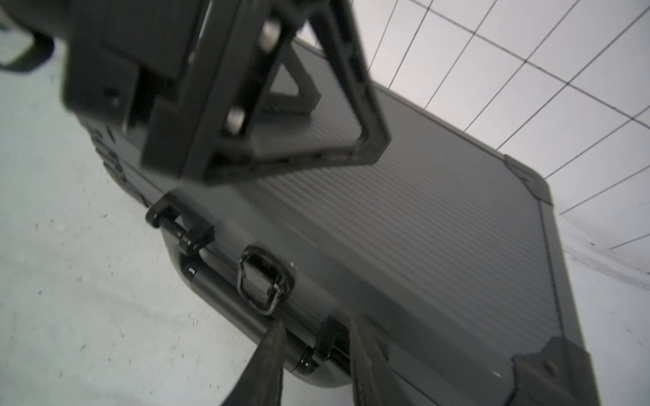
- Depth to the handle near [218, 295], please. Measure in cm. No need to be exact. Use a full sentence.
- The distance between the lens and the handle near [218, 295] is 15 cm.
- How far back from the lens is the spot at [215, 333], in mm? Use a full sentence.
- The range from the camera to the spot at [215, 333] is 165 mm.
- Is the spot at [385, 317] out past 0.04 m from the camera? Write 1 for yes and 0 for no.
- 1
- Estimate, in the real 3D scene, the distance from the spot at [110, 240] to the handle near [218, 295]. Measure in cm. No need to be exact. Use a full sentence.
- The distance of the spot at [110, 240] from the handle near [218, 295] is about 11 cm.
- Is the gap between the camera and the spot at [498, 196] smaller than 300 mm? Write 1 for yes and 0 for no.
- 1
